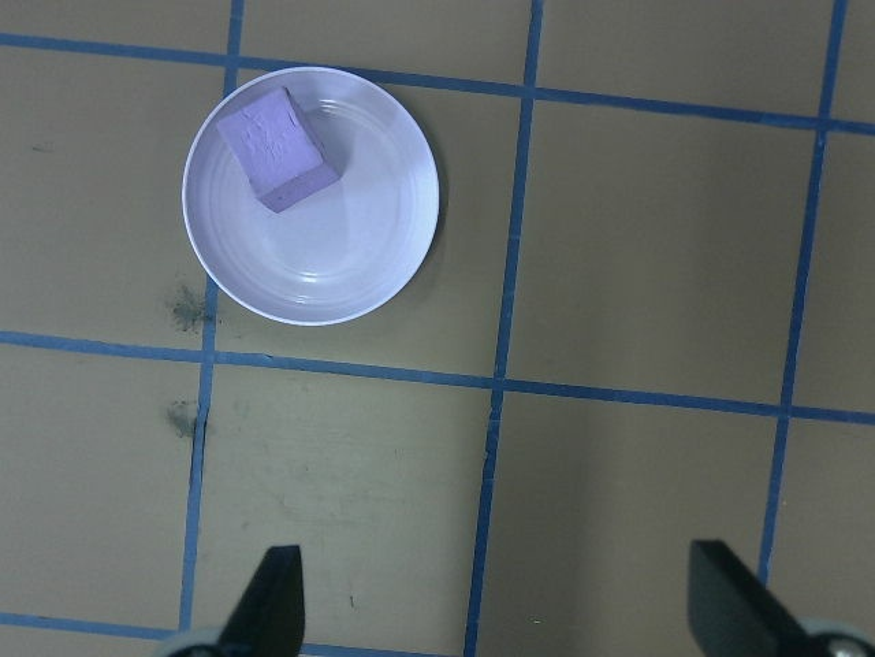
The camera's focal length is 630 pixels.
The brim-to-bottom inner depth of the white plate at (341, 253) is 21 millimeters.
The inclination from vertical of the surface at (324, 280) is 80°.
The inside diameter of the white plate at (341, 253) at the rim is 189 millimeters.
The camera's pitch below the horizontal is 87°.
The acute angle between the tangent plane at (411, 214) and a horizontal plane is 27°.
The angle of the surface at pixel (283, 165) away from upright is 88°.
